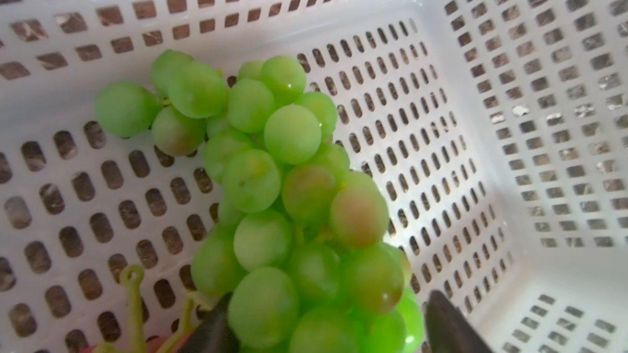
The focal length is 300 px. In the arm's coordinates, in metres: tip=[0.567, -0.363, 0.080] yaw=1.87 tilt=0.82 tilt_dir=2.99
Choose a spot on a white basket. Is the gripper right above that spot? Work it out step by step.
White basket: pixel (499, 40)
Spot straight below the gripper: (284, 279)
Offset right in the picture: about 0.116 m
Offset up in the picture: about 0.121 m
Picture right, in the arm's axes = (cos(yaw), sin(yaw)) = (cos(1.87), sin(1.87)) = (-0.295, 0.956)
Picture up, in the arm's axes = (-sin(yaw), cos(yaw)) = (-0.956, -0.295)
Move = offset right * picture right + offset up * picture up = 0.116 * (-0.295, 0.956) + 0.121 * (-0.956, -0.295) = (-0.150, 0.075) m
Target = tip + move = (0.567, -0.363) + (-0.150, 0.075) = (0.417, -0.288) m
Distance to move = sqrt((-0.150)^2 + 0.075^2) = 0.168 m
Lined up (within 0.02 m)? 0.168 >= 0.02, so no
